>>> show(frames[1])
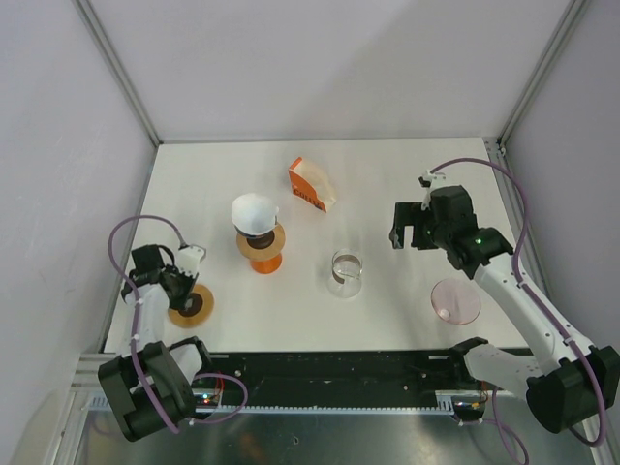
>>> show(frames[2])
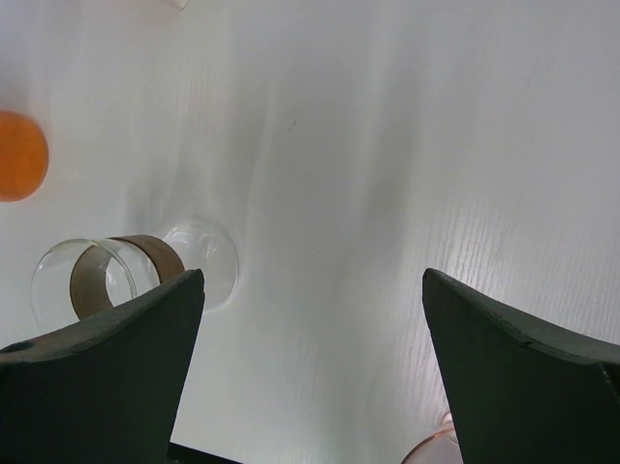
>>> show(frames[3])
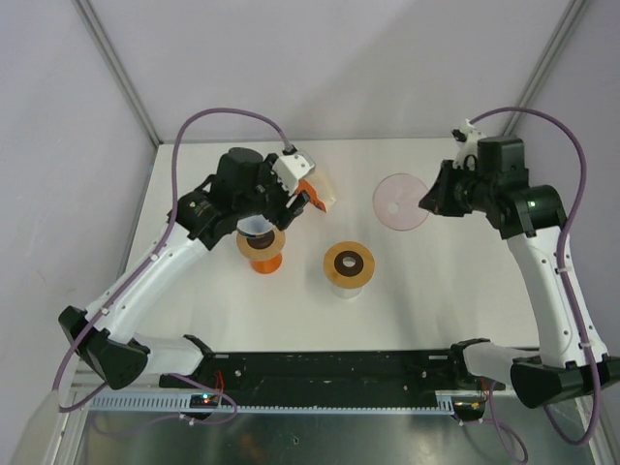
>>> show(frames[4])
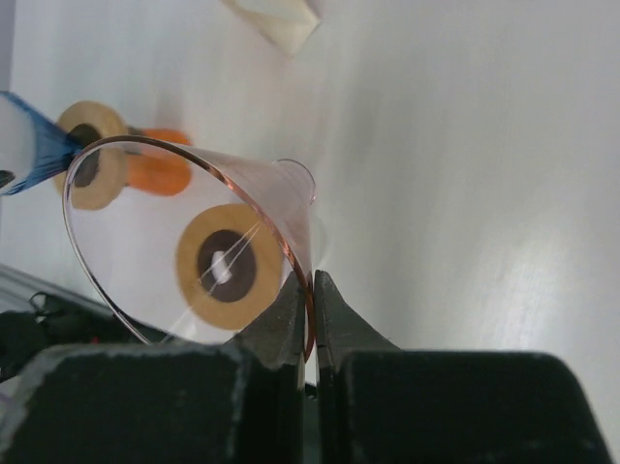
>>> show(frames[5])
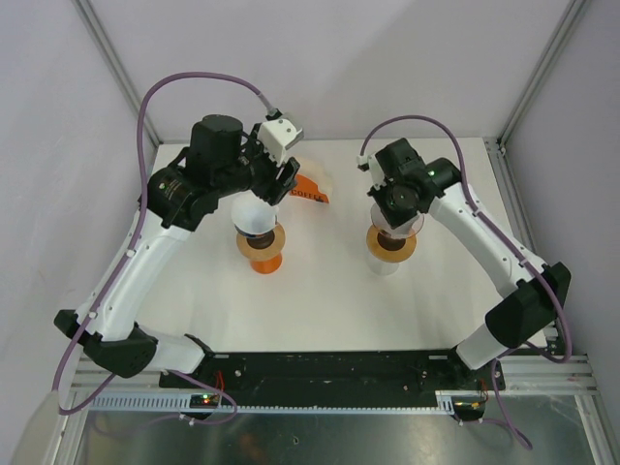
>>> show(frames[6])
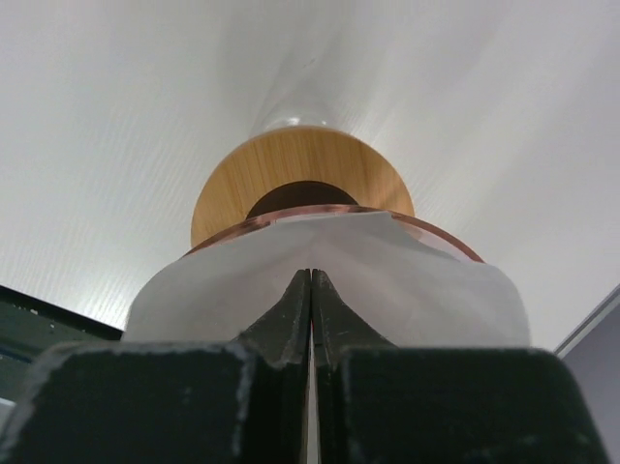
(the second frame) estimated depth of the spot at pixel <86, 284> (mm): 253
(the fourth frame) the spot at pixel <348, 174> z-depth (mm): 455
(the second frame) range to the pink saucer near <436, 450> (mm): 220
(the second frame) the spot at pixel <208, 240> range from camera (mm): 344
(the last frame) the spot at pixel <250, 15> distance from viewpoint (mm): 282
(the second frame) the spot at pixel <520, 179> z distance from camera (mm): 286
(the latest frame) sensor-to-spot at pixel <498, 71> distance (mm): 314
